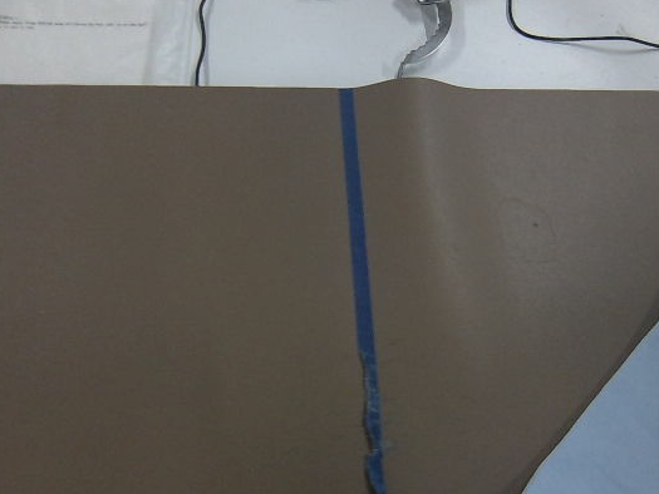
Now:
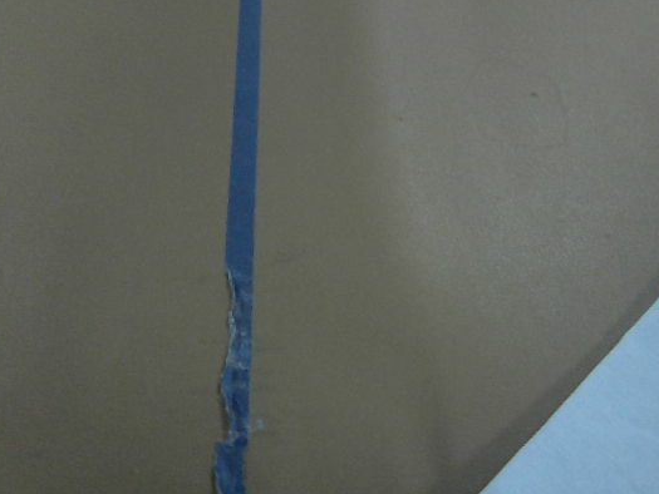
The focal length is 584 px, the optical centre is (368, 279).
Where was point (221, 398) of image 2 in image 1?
[365, 429]
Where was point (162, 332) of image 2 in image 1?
[326, 390]
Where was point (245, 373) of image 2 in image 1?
[377, 414]
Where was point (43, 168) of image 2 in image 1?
[236, 283]
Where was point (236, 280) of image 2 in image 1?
[365, 357]
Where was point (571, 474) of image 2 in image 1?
[562, 468]
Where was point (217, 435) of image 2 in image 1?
[365, 450]
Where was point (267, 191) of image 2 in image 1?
[377, 296]
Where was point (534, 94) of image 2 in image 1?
[537, 224]
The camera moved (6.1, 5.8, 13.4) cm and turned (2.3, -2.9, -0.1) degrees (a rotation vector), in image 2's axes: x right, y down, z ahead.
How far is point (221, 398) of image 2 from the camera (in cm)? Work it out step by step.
Match in image 1: (365, 429)
Lens distortion: small
Corrected for the turn = (365, 429) rotated by (-2.3, 2.9, 0.1) degrees = (394, 454)
Disparity in x = 394 − 221 = 173 px
Pixels from centre = 394 − 368 = 26 px
Depth = (focal length × move right − pixels from centre × move ahead) / disparity = (584 × 6.1 − 26 × 13.4) / 173 = (3562.4 − 348.4) / 173 = 3214 / 173 = 18.6 cm
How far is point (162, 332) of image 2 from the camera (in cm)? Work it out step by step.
Match in image 1: (326, 390)
Lens distortion: small
Corrected for the turn = (326, 390) rotated by (-2.3, 2.9, 0.1) degrees = (355, 414)
Disparity in x = 355 − 162 = 193 px
Pixels from centre = 355 − 368 = -13 px
Depth = (focal length × move right − pixels from centre × move ahead) / disparity = (584 × 6.1 − (-13) × 13.4) / 193 = (3562.4 − (-174.2)) / 193 = 3736.6 / 193 = 19.4 cm
